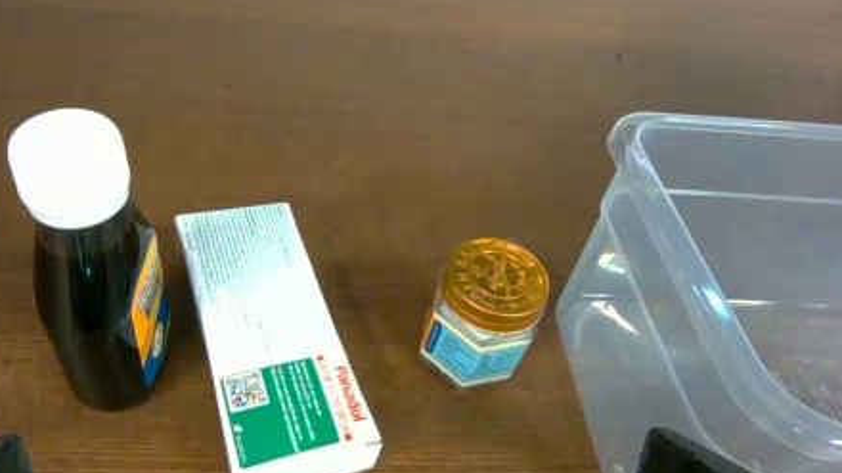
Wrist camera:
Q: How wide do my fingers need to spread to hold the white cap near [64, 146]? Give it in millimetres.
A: Around 30 mm across.
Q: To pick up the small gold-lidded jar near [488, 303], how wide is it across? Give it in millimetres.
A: Maybe 38 mm.
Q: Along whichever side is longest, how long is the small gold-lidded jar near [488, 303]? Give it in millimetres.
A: I'd put the small gold-lidded jar near [488, 303] at 61 mm.
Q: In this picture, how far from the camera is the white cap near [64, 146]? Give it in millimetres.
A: I'd estimate 171 mm.
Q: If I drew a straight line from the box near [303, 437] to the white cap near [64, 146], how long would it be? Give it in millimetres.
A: Somewhere around 117 mm.
